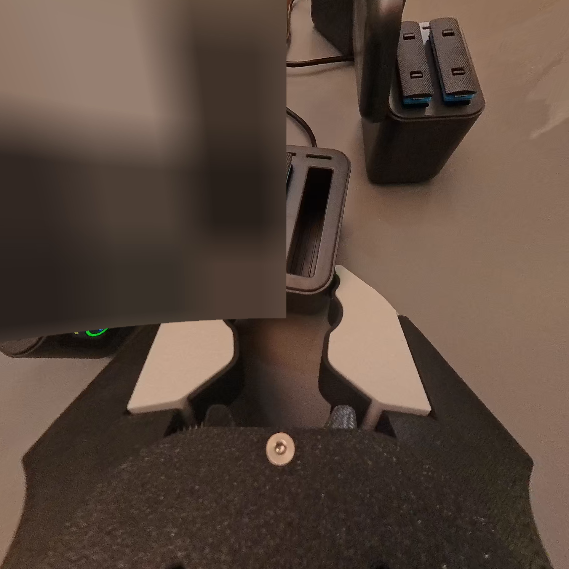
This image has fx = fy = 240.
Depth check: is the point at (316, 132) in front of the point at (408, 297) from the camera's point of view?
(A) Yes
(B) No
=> B
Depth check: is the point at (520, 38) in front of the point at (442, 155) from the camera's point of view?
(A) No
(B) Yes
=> A
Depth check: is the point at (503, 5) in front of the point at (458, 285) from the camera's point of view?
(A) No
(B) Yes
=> A
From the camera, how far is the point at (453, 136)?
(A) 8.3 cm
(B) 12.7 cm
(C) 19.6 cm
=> B
